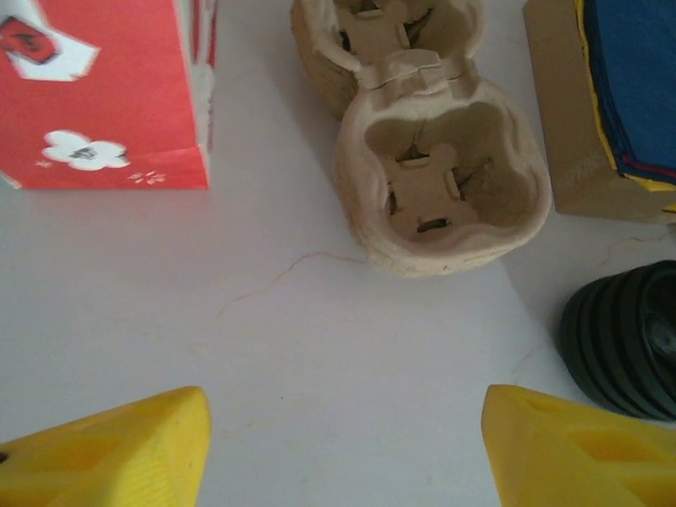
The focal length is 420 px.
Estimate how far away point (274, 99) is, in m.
0.30
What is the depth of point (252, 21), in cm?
31.3
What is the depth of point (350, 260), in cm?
27.1
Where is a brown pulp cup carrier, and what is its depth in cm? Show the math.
Location: (439, 171)
Endpoints: (337, 147), (510, 98)
Size in the image = √((510 − 337)² + (147 − 98)²) = 180 px
Real size ≈ 10.2 cm
Depth = focal length × real size / size in the image = 420 × 10.2 / 180 = 23.8 cm
